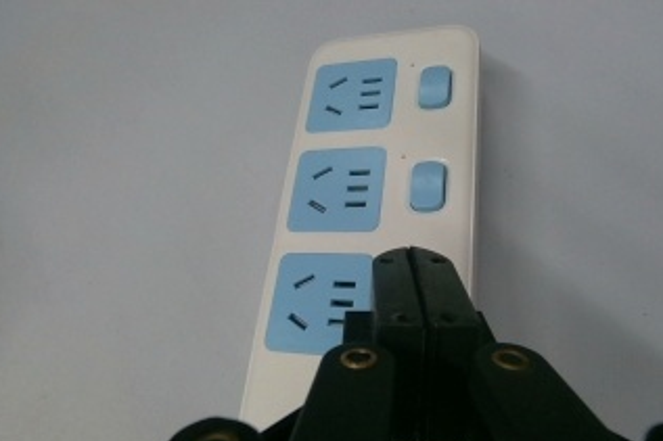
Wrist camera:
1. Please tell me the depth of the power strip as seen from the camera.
~15.9 cm.
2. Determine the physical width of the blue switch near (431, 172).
~1.1 cm.
